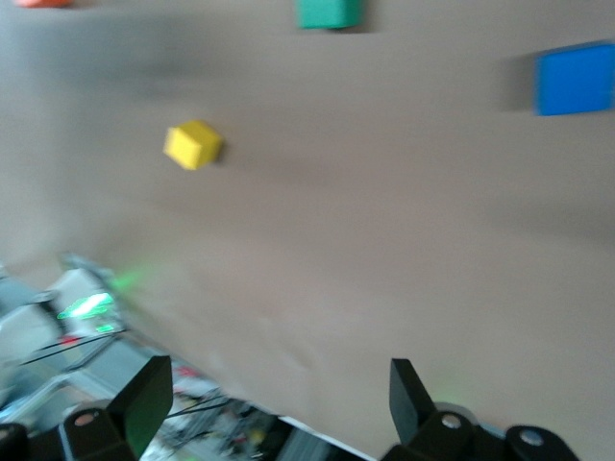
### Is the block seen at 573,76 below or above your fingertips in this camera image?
above

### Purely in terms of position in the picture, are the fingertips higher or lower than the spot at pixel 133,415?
higher

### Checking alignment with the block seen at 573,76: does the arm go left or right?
right

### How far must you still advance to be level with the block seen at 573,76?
15.0 cm

